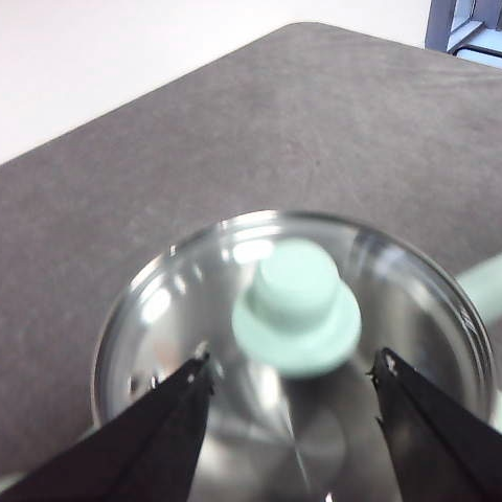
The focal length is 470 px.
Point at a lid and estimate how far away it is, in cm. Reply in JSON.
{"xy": [284, 438], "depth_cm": 21.4}
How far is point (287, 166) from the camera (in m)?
0.539
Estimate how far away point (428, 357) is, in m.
0.221
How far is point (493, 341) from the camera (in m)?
0.372
